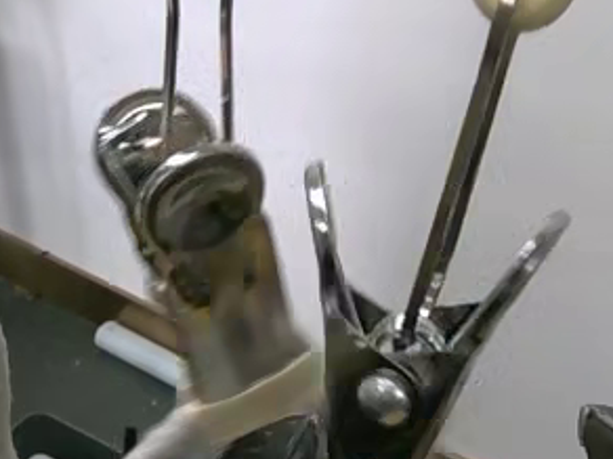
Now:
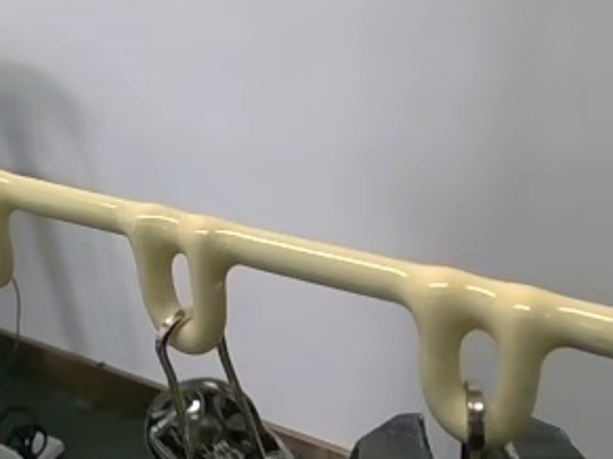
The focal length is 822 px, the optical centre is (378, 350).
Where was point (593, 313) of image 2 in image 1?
moved
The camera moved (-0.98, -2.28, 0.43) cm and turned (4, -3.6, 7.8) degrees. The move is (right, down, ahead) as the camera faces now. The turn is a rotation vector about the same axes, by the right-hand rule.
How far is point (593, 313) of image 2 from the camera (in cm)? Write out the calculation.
Same point in image 1: it moved, so can't triangulate
Depth by eye ≈ 9.5 cm
